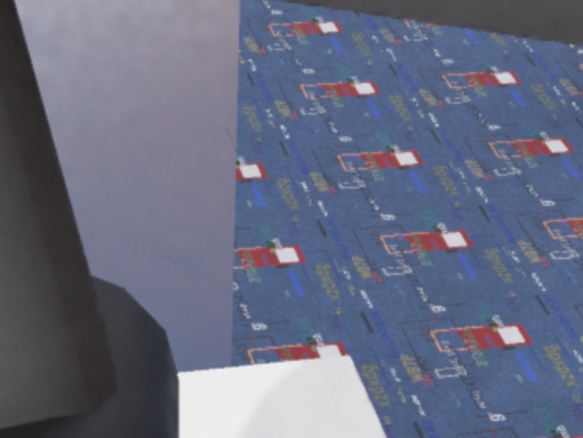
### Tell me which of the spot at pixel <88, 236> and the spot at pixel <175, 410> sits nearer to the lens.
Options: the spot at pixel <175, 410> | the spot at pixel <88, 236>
the spot at pixel <175, 410>

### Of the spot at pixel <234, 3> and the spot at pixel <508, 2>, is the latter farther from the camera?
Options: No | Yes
No

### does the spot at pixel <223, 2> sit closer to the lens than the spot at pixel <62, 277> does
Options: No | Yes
No

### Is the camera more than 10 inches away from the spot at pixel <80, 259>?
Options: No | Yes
Yes

